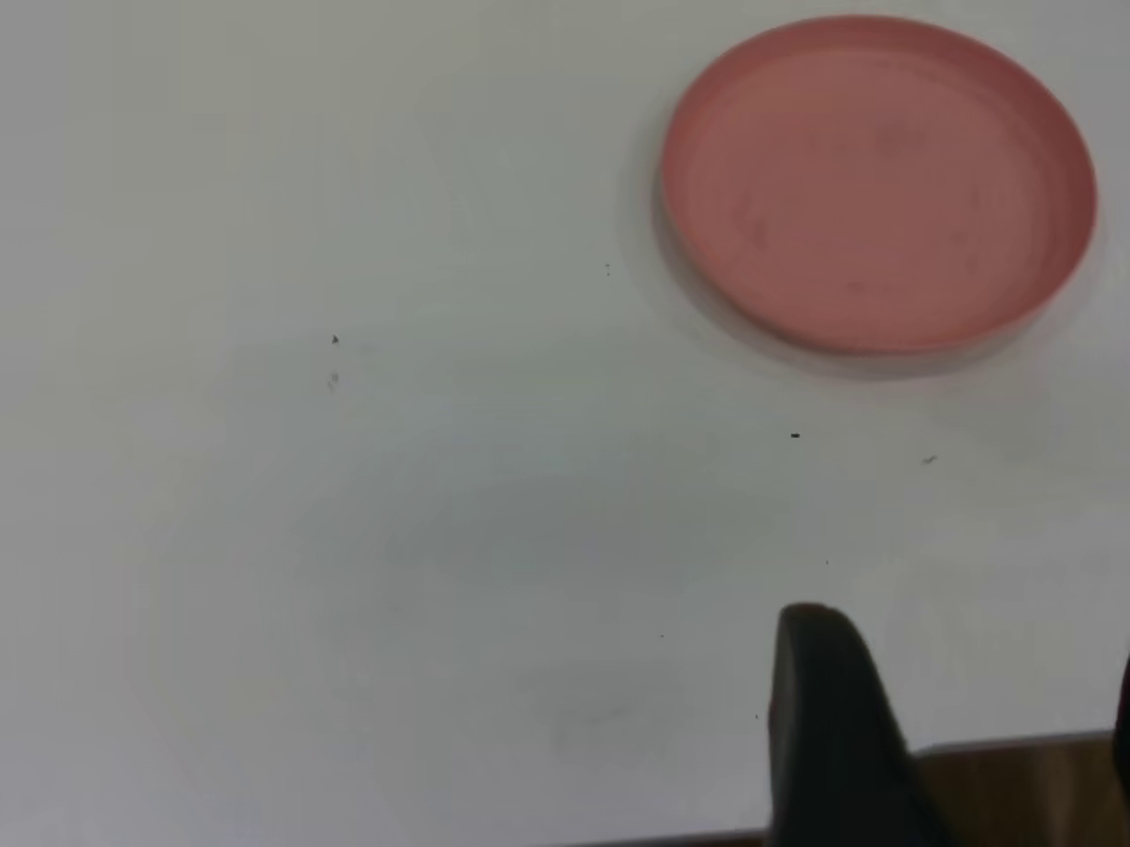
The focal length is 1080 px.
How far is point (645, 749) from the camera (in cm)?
41.3
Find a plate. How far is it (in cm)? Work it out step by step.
Location: (880, 186)
Edge pixels: (662, 184), (1095, 184)
Size in pixels = 1095 − 662 = 433 px
Real size ≈ 20.3 cm
Depth = focal length × real size ÷ size in pixels = 1080 × 20.3 ÷ 433 = 50.6 cm
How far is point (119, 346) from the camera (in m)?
0.499
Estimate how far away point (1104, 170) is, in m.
0.532
